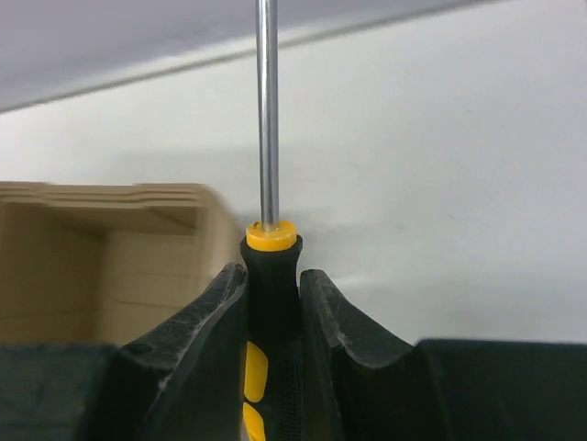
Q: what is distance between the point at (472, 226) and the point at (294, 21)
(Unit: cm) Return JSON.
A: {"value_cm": 31.1}
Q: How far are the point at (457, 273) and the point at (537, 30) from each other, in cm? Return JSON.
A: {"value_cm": 27.6}
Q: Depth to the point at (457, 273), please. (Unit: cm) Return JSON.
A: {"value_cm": 41.7}
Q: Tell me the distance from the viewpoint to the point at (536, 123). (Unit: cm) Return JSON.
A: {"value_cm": 42.0}
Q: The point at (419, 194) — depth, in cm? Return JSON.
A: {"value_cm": 43.4}
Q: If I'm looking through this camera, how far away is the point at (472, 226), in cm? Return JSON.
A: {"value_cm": 42.0}
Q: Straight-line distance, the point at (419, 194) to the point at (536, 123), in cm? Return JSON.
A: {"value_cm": 14.0}
